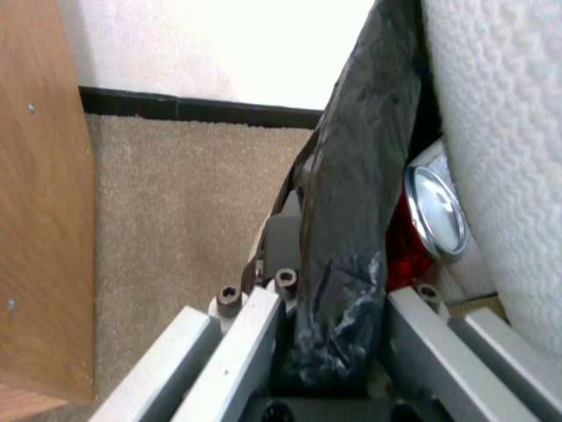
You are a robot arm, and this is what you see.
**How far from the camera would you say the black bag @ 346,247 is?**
8.0 cm

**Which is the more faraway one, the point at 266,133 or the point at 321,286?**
The point at 266,133

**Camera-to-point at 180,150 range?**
61.0 cm

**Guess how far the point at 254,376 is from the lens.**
7.1 cm

